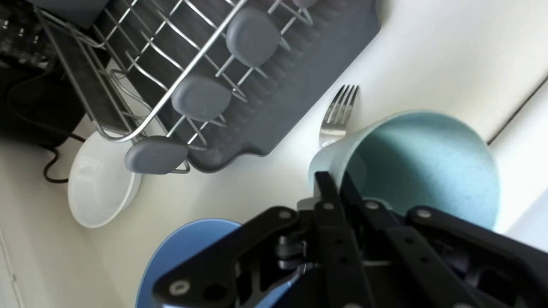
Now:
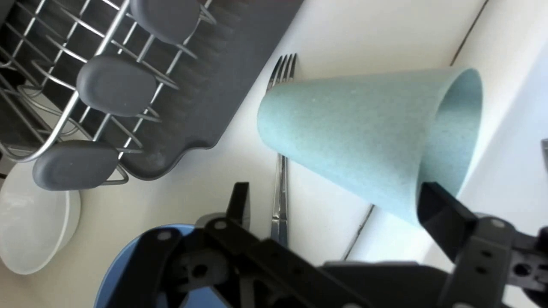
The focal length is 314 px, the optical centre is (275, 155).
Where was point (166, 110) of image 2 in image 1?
[230, 114]
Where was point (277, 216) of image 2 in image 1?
hidden
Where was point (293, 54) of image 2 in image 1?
[356, 86]
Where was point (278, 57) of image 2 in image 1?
[341, 85]
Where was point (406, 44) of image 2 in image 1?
[465, 98]
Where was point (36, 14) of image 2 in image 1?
[131, 6]
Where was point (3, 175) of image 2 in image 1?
[82, 139]
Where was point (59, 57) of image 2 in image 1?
[145, 49]
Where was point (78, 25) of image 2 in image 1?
[166, 24]
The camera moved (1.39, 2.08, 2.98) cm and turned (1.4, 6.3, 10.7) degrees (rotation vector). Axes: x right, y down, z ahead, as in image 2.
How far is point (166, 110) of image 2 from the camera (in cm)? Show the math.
Same point in image 1: (230, 114)
Lens distortion: small
With the camera's turn undone = (230, 114) rotated by (-1.4, -6.3, -10.7) degrees = (188, 133)
Shift in y = 133 - 110 = 23 px
Pixels from centre = 133 - 155 = -22 px
Depth = (focal length × move down - pixels from centre × move ahead) / shift = (314 × 2.08 - (-22) × 2.98) / 23 = (653.12 - (-65.56)) / 23 = 718.68 / 23 = 31.2 cm
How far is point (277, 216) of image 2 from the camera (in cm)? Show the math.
Same point in image 1: hidden, so can't triangulate
Depth ≈ 27.1 cm
